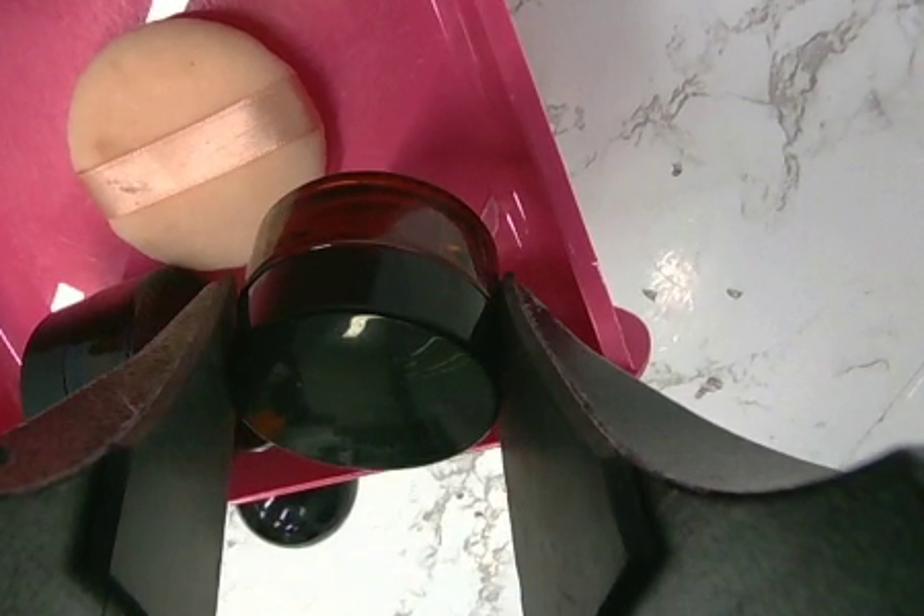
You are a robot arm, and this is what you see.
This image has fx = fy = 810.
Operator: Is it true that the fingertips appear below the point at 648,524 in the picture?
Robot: no
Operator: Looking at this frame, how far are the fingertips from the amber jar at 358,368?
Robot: 0.025 m
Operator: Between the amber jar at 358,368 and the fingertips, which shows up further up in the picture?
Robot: the fingertips
